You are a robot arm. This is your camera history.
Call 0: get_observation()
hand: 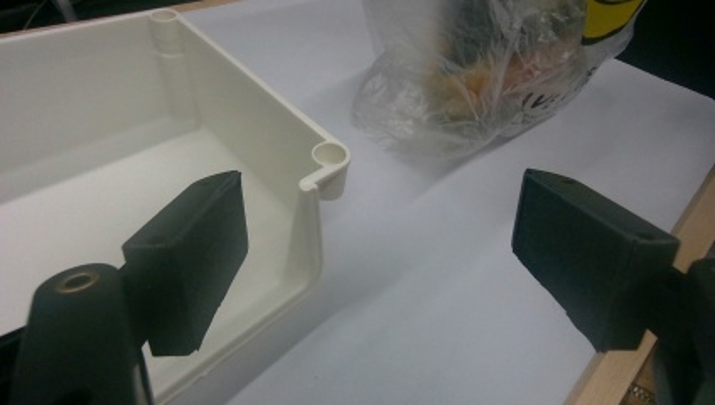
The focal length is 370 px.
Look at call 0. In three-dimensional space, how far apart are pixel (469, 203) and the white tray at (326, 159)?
14cm
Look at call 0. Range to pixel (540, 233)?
9cm
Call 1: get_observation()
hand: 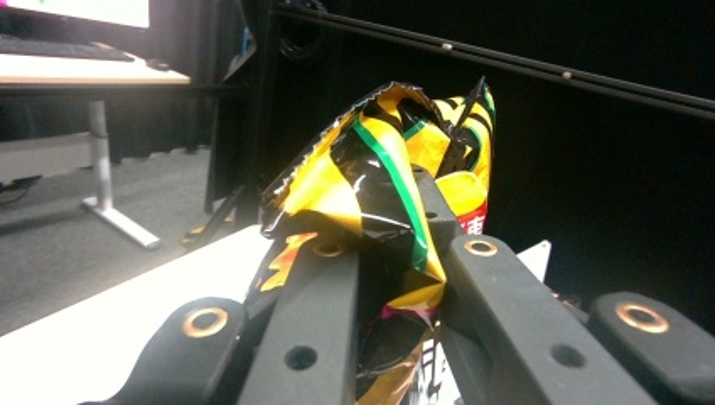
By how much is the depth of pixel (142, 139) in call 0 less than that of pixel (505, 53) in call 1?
74cm
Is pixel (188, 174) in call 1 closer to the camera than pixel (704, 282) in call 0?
No
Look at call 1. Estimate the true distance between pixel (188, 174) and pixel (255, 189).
96cm
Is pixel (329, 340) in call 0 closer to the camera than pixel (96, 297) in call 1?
Yes
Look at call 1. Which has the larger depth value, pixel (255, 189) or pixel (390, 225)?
Pixel (255, 189)
